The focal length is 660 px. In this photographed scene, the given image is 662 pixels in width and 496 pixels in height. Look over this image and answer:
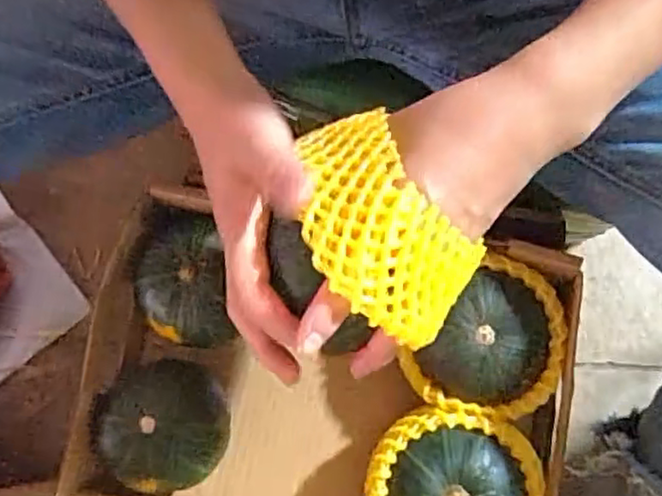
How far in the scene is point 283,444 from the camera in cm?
49.3

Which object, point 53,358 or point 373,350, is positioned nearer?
point 373,350

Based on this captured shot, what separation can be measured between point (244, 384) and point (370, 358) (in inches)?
7.33

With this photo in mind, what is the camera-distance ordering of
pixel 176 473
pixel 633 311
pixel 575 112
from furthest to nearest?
pixel 633 311 → pixel 176 473 → pixel 575 112

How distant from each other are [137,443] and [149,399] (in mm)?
28

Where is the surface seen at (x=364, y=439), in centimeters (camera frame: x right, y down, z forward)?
(2.5, 13.9, 48.2)

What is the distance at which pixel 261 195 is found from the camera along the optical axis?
32.7 cm

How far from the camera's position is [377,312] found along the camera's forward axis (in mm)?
295

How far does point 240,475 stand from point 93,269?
28.6 centimetres

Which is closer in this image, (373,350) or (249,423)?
(373,350)

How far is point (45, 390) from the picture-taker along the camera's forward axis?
0.661 metres

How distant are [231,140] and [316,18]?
168 millimetres

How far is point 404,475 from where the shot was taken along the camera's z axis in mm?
424

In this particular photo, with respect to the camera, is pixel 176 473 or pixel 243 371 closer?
pixel 176 473

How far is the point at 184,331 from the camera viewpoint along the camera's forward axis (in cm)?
45.3

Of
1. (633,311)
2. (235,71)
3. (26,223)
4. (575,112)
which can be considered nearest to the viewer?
(575,112)

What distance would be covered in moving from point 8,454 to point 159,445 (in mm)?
269

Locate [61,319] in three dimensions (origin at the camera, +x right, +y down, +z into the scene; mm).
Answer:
(-266, 71, 681)

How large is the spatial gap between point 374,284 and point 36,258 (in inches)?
19.80

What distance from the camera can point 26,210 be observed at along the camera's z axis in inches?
26.89

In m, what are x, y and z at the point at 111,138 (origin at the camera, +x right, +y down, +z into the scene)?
(-0.150, -0.076, 0.467)

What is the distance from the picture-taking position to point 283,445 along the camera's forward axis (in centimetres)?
49.2

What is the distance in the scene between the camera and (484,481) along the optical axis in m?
0.413
